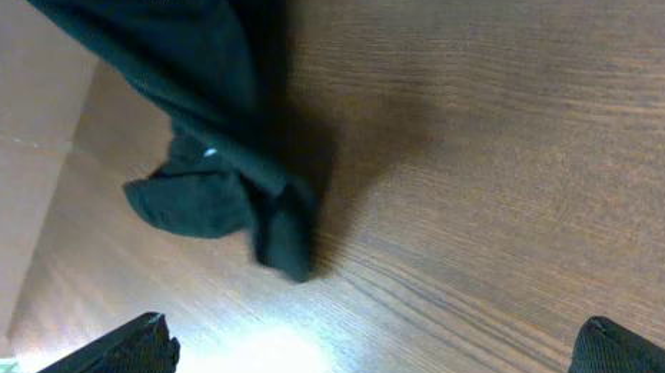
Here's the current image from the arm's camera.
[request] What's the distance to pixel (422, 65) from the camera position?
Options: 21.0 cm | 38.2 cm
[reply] 38.2 cm
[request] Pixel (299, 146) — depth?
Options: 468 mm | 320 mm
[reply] 468 mm
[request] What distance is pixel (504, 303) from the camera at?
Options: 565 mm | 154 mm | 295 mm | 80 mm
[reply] 295 mm
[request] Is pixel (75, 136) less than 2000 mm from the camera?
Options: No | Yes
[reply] Yes
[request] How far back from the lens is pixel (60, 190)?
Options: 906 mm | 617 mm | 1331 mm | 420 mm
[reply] 906 mm
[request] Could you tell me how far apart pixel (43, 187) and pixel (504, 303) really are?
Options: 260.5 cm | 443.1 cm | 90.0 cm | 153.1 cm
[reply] 90.0 cm
